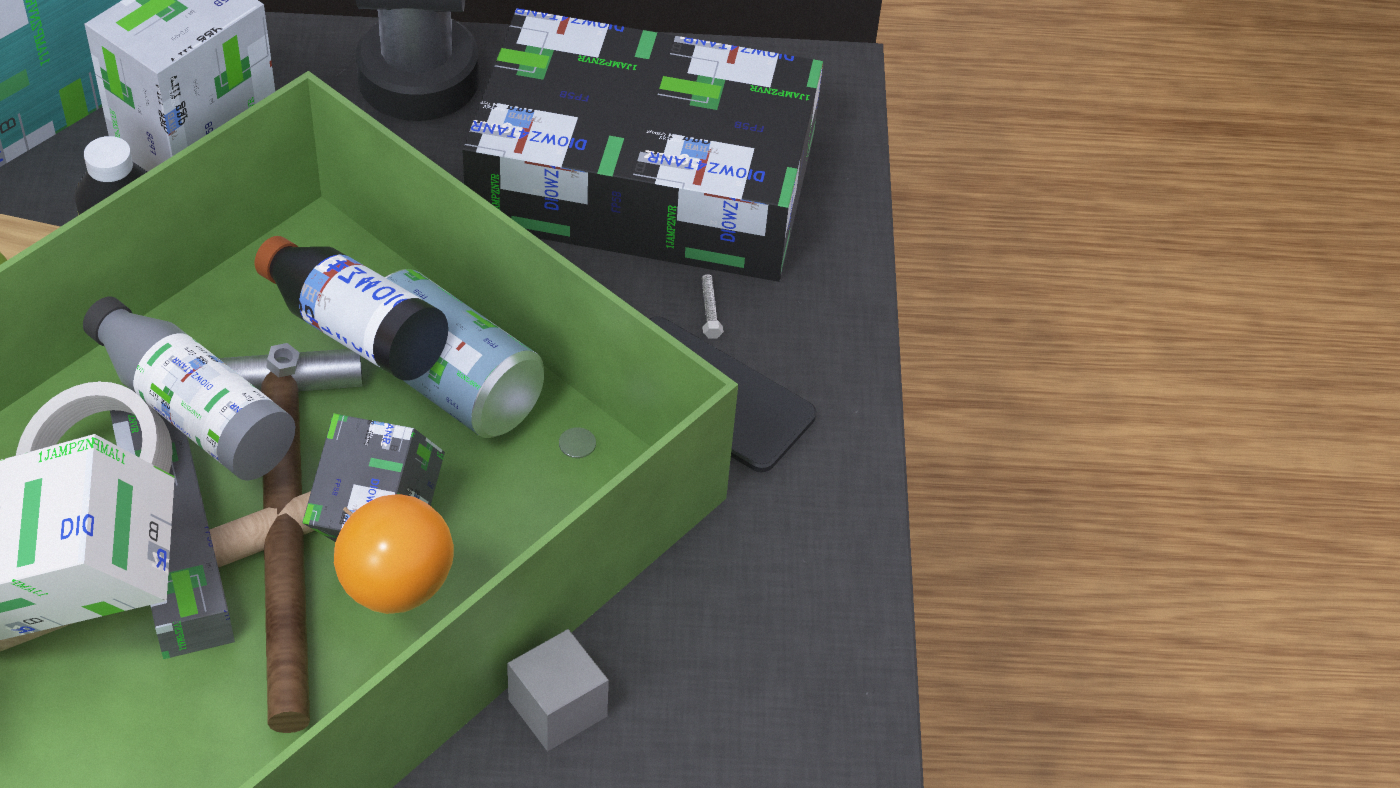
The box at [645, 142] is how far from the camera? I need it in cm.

Roughly 155 centimetres

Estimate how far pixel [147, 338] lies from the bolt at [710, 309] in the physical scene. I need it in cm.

Roughly 39 centimetres

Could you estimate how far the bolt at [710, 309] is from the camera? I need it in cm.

Roughly 154 centimetres

